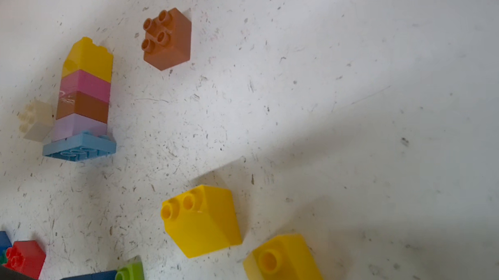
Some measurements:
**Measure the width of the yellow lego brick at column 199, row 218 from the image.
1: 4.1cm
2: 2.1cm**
1

